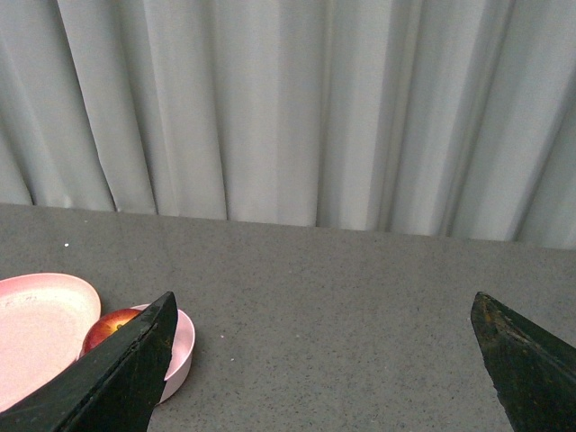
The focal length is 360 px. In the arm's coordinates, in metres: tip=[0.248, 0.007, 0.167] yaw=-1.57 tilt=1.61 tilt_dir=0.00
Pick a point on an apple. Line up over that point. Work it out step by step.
Apple: pixel (93, 335)
Spot straight below the gripper: below the image
Error right in the image ~ -0.212 m
Error up in the image ~ 0.189 m
Image right, in the arm's axes = (cos(yaw), sin(yaw)) = (cos(-1.57), sin(-1.57)) = (0.001, -1.000)
Image up, in the arm's axes = (-sin(yaw), cos(yaw)) = (1.000, 0.001)
Move = error right * image right + error up * image up = -0.212 * (0.001, -1.000) + 0.189 * (1.000, 0.001) = (0.189, 0.212) m
New position = tip + move = (0.248, 0.007) + (0.189, 0.212) = (0.437, 0.219) m
Distance to move = sqrt(0.189**2 + 0.212**2) = 0.284 m
Already lined up (within 0.02 m)? 0.284 >= 0.02, so no
